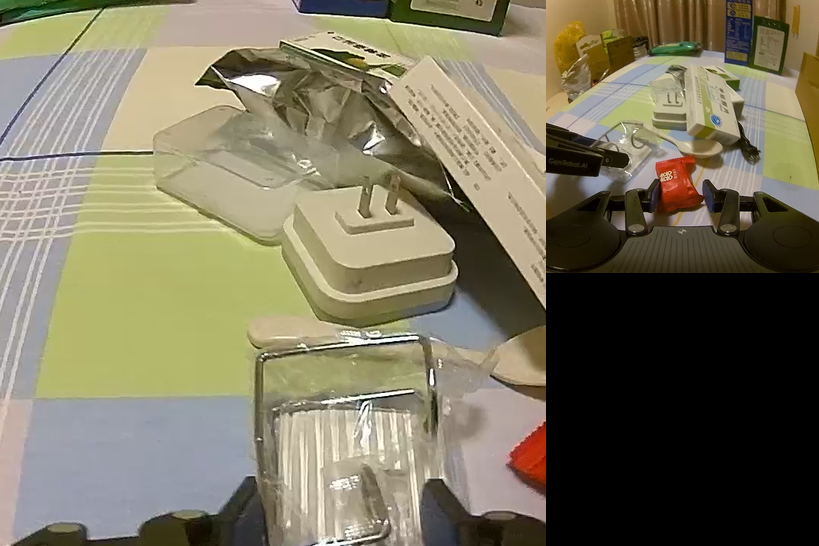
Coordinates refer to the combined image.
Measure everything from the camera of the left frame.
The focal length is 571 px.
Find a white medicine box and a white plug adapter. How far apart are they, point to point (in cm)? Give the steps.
White medicine box: pixel (504, 187), depth ≈ 20.4 cm
White plug adapter: pixel (370, 255), depth ≈ 21.8 cm
Gap across the image ≈ 5.7 cm
Depth gap = 21.8 - 20.4 = 1.4 cm
Total distance = √(gap across the image² + depth gap²) = √(5.7² + 1.4²) = 5.9 cm
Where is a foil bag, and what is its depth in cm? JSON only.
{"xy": [320, 94], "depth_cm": 26.7}
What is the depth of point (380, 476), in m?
0.151
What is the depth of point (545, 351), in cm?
22.3
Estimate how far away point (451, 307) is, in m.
0.246
